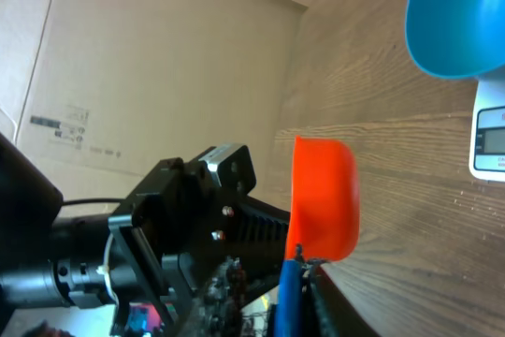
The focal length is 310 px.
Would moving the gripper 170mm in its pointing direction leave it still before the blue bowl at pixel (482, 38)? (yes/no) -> yes
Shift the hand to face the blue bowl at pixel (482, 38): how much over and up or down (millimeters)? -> right 177mm and up 64mm
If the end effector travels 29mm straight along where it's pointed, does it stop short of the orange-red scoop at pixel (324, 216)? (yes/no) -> yes
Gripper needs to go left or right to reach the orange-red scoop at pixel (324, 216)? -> right
